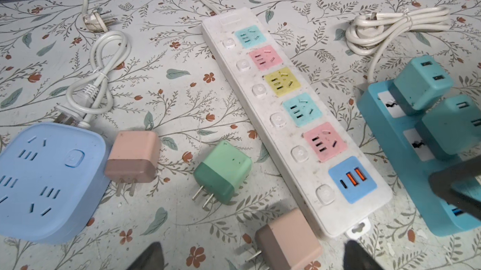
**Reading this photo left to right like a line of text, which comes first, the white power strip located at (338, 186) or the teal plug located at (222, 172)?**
the teal plug

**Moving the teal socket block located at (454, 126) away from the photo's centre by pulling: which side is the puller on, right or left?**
right

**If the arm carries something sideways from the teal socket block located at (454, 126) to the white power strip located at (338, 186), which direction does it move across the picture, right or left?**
left

